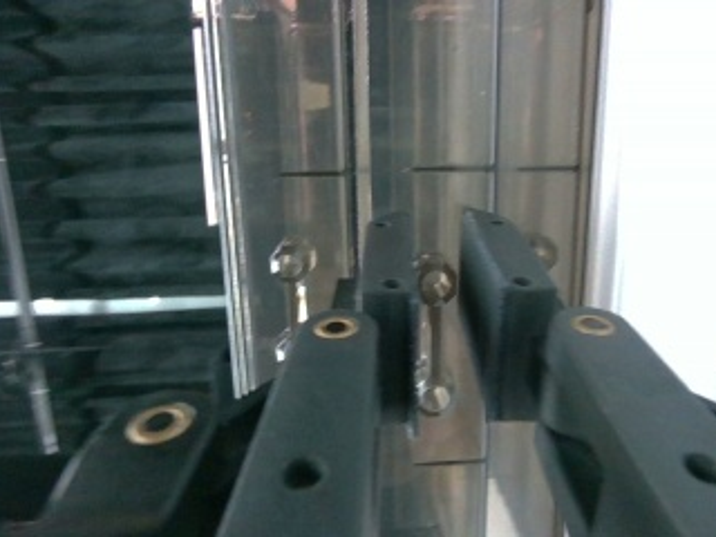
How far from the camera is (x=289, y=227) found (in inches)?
5.40

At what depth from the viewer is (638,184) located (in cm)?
11.3

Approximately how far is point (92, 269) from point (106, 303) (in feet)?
0.445

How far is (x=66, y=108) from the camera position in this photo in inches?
68.71

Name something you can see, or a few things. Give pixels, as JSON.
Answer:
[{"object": "small drawer handle", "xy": [432, 336]}]

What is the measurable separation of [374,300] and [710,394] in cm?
7.0

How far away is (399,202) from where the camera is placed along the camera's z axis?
13.2 centimetres

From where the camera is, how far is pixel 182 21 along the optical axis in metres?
1.671

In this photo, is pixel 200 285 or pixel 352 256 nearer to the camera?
pixel 352 256

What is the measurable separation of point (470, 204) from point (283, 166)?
0.172ft

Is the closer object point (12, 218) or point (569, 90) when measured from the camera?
point (569, 90)

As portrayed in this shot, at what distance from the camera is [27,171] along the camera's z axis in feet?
5.913

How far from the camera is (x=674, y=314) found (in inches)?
3.95

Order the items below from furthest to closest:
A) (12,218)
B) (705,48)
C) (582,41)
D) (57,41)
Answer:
1. (12,218)
2. (57,41)
3. (582,41)
4. (705,48)

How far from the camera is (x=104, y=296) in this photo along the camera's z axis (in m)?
1.918

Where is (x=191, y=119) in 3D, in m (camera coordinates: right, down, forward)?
(-0.577, -0.520, 1.748)

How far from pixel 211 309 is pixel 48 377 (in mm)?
703

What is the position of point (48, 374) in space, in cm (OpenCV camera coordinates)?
(-120.4, 41.6, 199.9)
